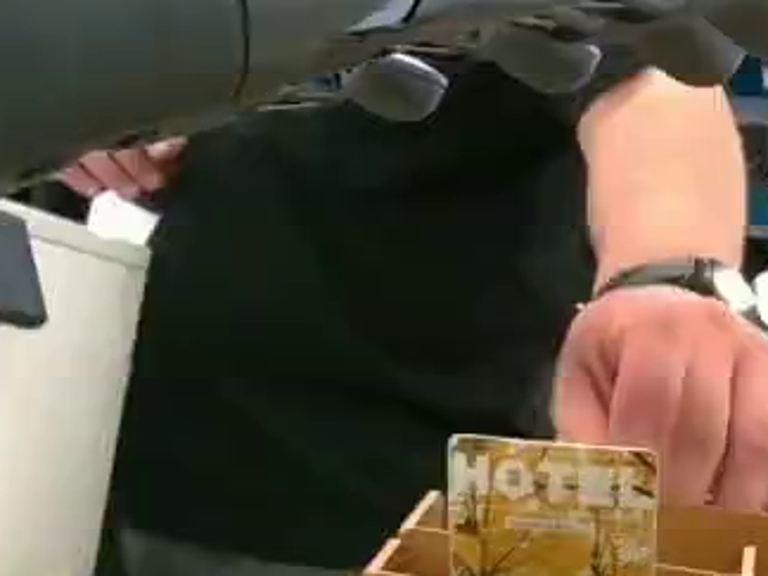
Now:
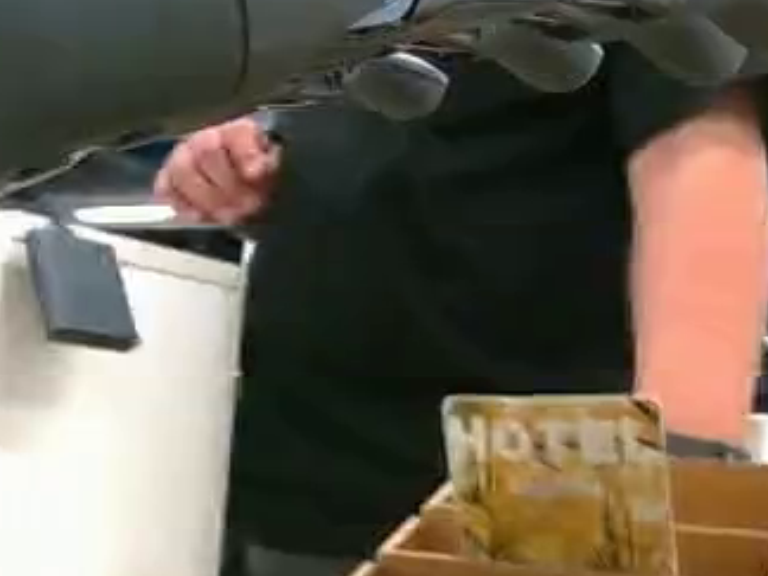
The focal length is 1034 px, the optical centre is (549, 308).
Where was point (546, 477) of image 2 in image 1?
[541, 514]
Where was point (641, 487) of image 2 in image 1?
[630, 529]
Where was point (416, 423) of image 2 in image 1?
[324, 423]
